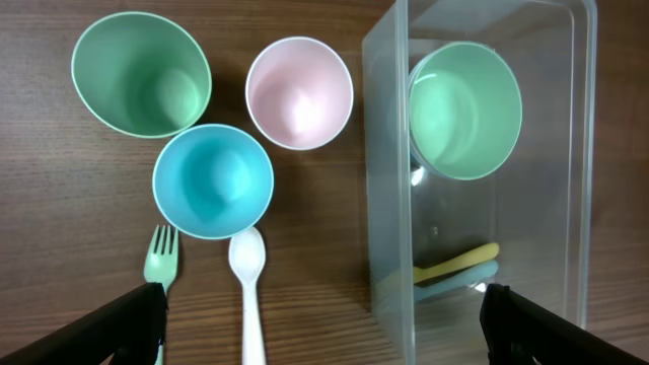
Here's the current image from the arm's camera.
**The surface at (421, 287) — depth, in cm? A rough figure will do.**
Around 35 cm

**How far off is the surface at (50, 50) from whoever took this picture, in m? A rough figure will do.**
Around 0.25 m

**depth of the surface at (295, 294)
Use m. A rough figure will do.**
Around 0.32 m

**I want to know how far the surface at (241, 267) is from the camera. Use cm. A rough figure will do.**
Around 30 cm

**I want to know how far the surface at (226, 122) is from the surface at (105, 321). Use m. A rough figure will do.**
Around 0.24 m

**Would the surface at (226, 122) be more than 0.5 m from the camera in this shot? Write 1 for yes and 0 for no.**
0

